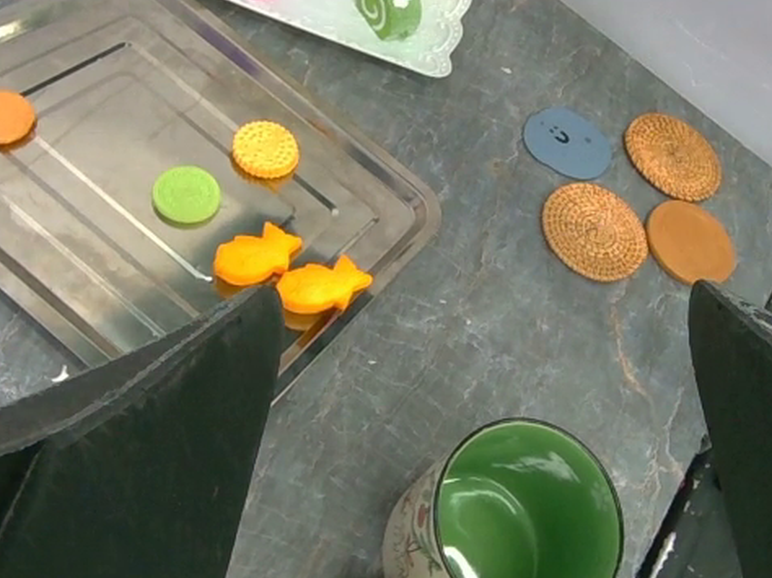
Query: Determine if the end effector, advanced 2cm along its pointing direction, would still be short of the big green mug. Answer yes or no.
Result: Yes
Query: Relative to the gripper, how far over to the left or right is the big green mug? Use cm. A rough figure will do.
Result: 2 right
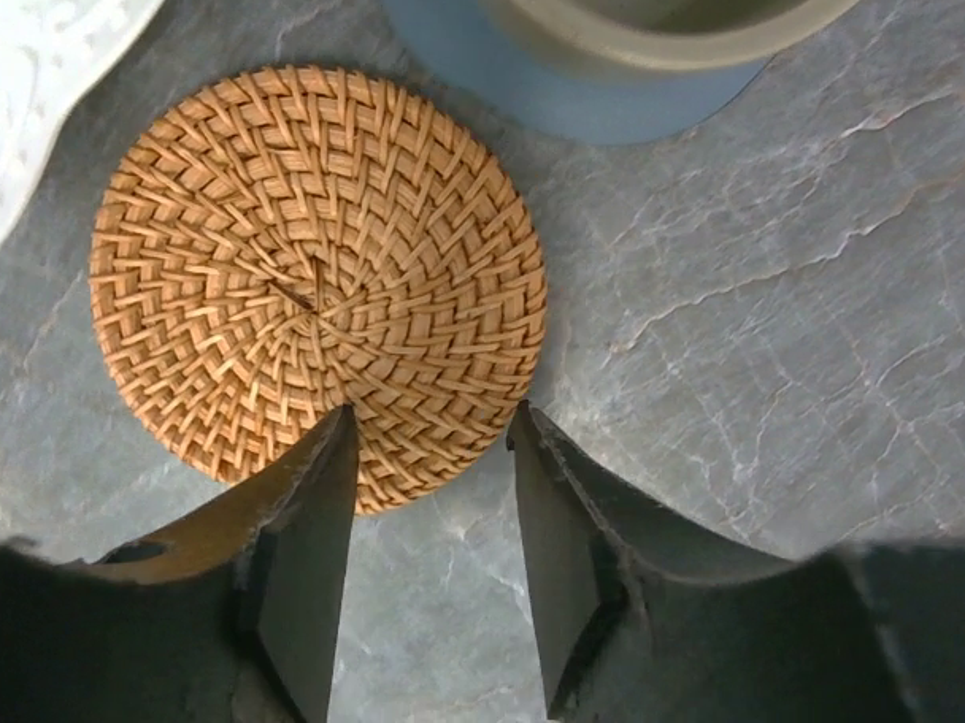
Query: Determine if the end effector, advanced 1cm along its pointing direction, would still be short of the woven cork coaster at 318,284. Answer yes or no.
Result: Yes
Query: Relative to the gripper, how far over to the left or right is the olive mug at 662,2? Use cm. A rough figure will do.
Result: 5 right
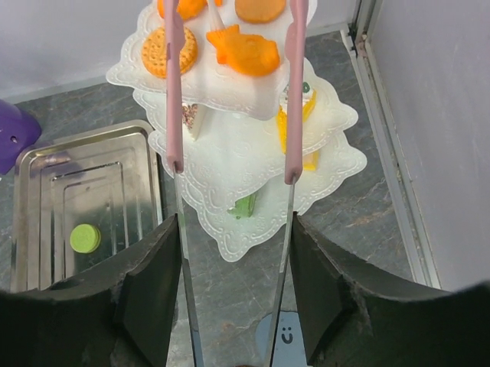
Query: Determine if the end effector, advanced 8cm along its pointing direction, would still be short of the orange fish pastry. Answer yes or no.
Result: Yes
